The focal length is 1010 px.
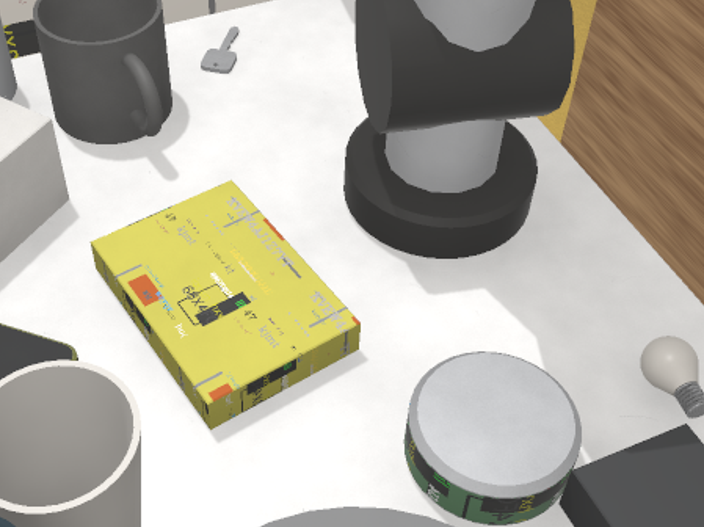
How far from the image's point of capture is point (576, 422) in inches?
19.85

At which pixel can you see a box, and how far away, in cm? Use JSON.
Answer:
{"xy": [656, 508], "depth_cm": 47.6}

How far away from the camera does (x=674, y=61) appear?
2.949ft

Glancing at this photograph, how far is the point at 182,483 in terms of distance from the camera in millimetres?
509

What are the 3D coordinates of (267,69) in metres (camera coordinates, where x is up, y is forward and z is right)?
(0.142, 0.739, -0.062)

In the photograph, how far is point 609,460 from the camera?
492 mm

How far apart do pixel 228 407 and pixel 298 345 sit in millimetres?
49

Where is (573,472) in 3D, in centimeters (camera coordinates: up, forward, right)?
(-9.9, 48.7, 10.4)

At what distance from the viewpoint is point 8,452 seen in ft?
1.44

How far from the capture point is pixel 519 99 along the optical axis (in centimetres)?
55.2

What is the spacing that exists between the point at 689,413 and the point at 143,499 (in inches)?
11.12

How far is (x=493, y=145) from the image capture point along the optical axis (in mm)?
596

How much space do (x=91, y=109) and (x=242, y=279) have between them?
0.18 m

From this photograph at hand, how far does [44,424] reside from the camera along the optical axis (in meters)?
0.45
